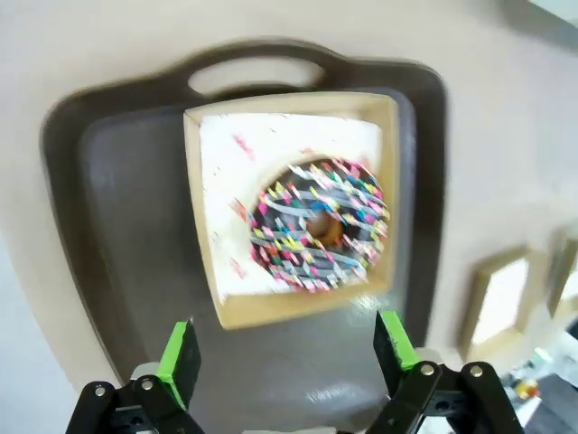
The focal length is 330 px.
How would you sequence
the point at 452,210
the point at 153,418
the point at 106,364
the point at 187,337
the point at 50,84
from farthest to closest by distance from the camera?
the point at 452,210
the point at 106,364
the point at 50,84
the point at 187,337
the point at 153,418

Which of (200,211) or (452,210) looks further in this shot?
(452,210)

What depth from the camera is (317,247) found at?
0.682 feet

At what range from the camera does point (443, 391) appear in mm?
84

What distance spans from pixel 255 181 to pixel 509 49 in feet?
0.987

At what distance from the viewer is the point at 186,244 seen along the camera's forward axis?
0.751ft

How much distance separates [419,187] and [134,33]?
0.249 meters

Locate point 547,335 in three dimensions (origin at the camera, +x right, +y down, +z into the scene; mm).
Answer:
(518, 228, 477)

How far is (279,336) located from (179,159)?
169mm

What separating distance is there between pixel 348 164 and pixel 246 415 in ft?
0.876

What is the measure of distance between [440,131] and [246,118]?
14.8 cm

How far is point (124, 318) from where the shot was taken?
0.231m

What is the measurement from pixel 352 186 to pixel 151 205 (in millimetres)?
136

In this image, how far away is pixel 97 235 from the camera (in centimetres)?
20.8

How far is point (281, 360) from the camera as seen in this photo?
0.283 m

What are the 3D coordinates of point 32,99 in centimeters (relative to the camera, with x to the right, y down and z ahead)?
(-18.1, -8.7, 16.8)

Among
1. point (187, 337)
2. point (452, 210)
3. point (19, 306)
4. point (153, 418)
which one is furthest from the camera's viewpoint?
point (452, 210)

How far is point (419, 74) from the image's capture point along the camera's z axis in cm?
21.4

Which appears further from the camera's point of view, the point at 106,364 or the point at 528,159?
the point at 528,159

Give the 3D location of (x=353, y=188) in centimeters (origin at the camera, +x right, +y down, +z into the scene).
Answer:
(4.0, -2.1, 20.0)

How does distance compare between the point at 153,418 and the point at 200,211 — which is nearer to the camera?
the point at 153,418

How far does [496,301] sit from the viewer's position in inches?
14.25

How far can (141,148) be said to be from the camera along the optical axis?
201 millimetres
